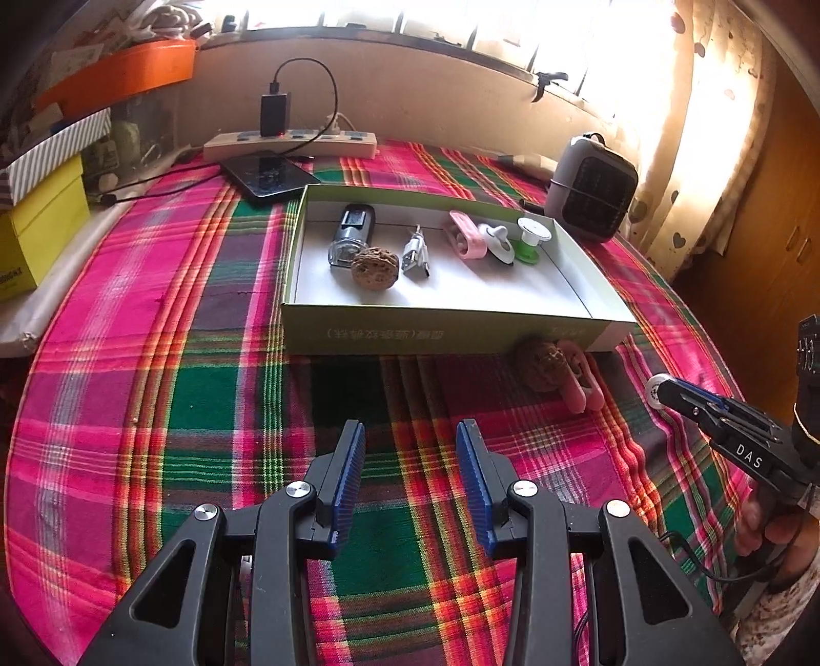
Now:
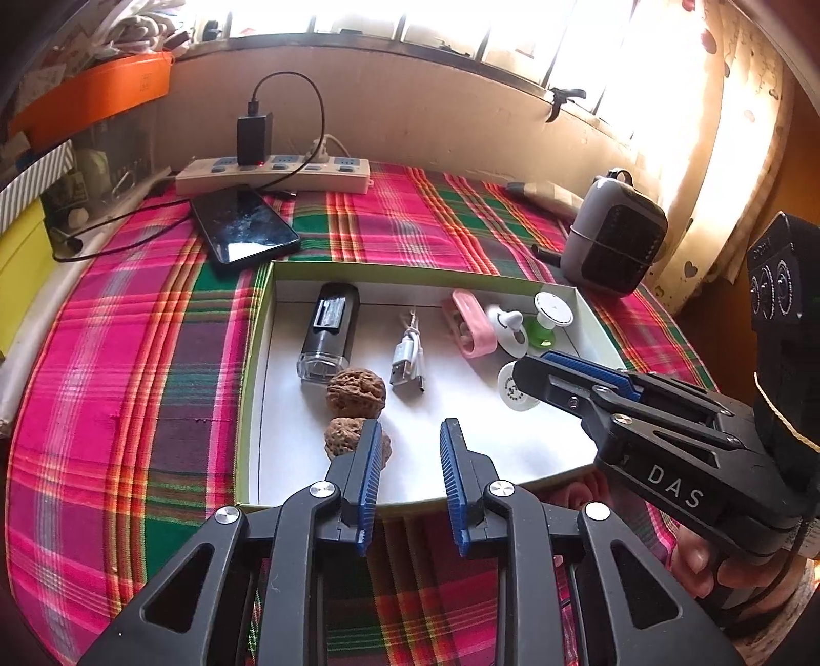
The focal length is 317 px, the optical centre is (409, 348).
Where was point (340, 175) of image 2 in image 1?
[351, 143]
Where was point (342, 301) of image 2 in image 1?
[363, 213]
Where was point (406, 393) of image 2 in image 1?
[413, 276]
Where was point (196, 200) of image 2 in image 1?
[225, 161]
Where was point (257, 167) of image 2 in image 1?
[278, 137]
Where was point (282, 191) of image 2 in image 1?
[301, 156]
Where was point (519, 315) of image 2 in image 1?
[504, 229]
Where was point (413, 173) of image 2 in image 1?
[414, 146]
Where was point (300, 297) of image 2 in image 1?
[326, 218]
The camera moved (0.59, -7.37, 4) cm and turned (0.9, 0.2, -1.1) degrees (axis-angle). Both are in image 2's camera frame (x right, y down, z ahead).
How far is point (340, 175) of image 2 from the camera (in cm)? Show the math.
In image 1: (351, 143)
Lens distortion: too large to triangulate
Depth by eye ≈ 32.7 cm
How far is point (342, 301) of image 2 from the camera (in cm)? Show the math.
In image 1: (363, 213)
Lens distortion: too large to triangulate
Depth by eye ≈ 18.8 cm
